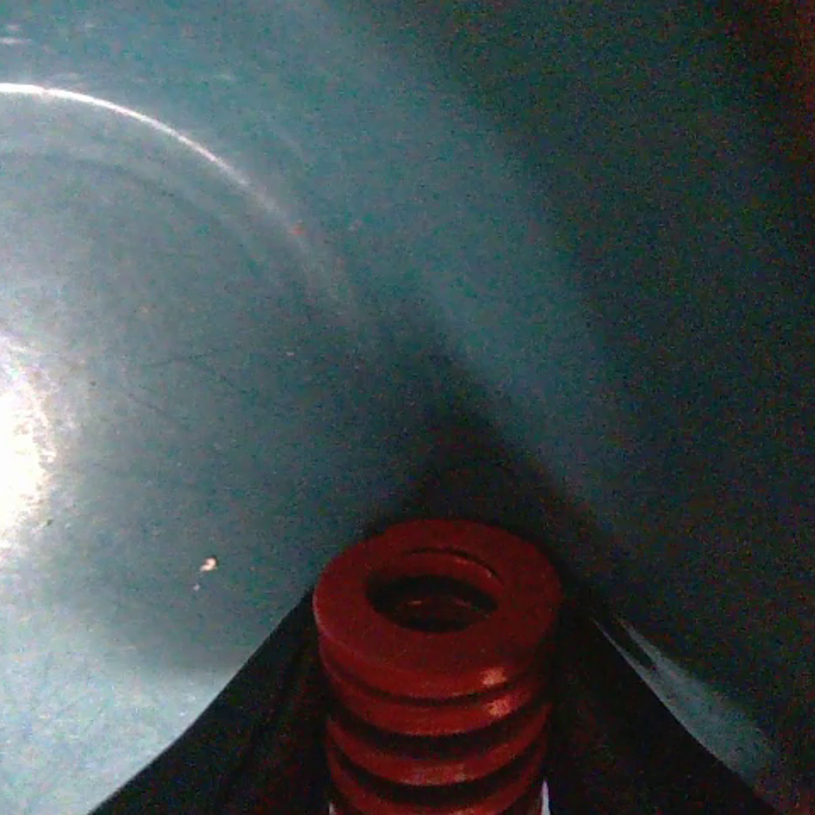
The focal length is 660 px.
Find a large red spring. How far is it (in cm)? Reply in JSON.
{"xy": [437, 610], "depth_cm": 8.8}
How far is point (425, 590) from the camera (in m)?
0.087
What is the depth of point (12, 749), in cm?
9.3
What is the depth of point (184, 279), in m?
0.076
